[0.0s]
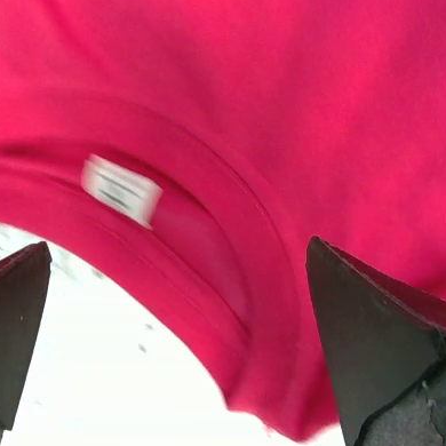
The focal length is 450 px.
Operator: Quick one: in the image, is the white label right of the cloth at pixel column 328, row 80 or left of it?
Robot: Left
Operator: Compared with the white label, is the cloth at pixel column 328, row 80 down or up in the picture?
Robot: Up
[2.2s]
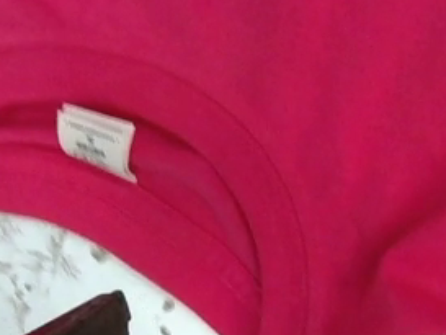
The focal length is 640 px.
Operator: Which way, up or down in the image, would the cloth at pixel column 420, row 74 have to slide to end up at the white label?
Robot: Down
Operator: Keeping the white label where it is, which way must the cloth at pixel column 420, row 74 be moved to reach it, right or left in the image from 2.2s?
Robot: Left
